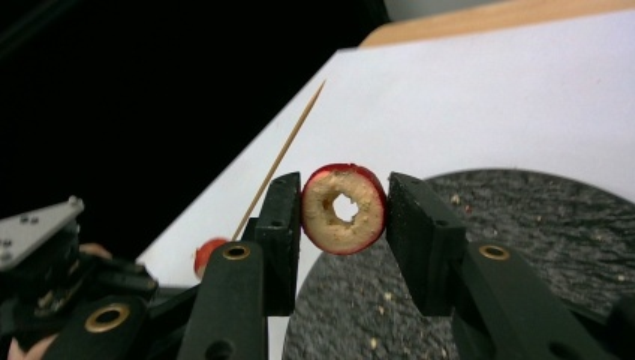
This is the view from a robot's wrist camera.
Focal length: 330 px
Input: If the thin wooden skewer @ column 313, row 99 and the red-skinned fruit slice @ column 340, row 236 swapped places, would the thin wooden skewer @ column 313, row 99 end up farther from the camera than it is now?
Output: no
Input: To make 'the thin wooden skewer @ column 313, row 99 is ___ the camera than the red-skinned fruit slice @ column 340, row 236' false, which would you put in the blank, farther from or closer to?
Output: closer to
Input: If a banner gradually covered the image from the top down, which of the red-skinned fruit slice @ column 340, row 236 or the thin wooden skewer @ column 313, row 99 would be hidden first?
Output: the thin wooden skewer
